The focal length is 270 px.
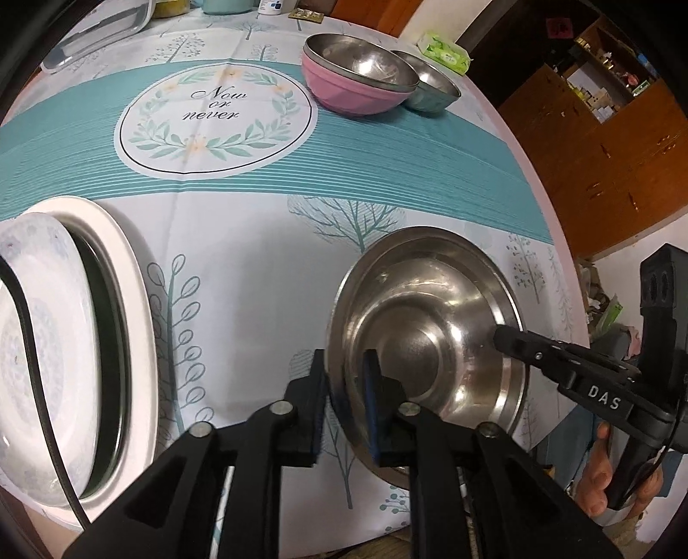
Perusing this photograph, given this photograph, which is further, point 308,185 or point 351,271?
point 308,185

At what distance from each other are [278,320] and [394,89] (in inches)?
8.43

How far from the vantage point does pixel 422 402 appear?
0.159m

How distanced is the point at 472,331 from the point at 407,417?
4.86 inches

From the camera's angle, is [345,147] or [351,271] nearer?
[351,271]

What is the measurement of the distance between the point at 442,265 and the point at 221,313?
0.142 meters

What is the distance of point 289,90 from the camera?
0.720ft

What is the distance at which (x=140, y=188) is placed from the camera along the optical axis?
0.140m

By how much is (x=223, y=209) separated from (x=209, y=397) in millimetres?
119

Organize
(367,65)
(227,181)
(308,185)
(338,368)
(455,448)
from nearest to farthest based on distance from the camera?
(455,448) → (338,368) → (227,181) → (308,185) → (367,65)

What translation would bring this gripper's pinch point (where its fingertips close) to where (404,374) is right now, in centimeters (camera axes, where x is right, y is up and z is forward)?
(4.1, -1.9, 3.2)

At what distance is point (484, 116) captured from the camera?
403 millimetres

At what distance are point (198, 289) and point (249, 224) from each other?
55 millimetres

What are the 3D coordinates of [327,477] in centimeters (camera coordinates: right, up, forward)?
(-0.9, -11.3, 13.3)

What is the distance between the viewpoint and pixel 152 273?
0.131 meters

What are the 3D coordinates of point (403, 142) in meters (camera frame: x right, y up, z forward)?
(0.067, 0.164, 0.251)

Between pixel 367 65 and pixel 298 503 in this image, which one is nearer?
pixel 298 503

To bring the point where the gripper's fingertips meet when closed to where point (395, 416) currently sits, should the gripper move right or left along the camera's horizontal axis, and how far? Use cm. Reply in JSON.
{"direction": "right", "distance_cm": 1.7}

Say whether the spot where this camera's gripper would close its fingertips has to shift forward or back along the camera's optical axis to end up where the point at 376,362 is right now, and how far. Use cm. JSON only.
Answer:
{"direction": "back", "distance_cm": 2.4}

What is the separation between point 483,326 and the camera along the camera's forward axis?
0.557ft

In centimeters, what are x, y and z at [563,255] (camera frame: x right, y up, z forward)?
(39.0, 6.5, 34.2)

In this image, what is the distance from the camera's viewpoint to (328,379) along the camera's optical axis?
0.338 feet

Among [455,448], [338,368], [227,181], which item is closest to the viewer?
[455,448]

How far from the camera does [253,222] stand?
0.541 feet

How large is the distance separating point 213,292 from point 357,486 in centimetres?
15.2

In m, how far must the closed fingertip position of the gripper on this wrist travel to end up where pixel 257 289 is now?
0.066

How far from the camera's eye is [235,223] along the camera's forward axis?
6.31 inches
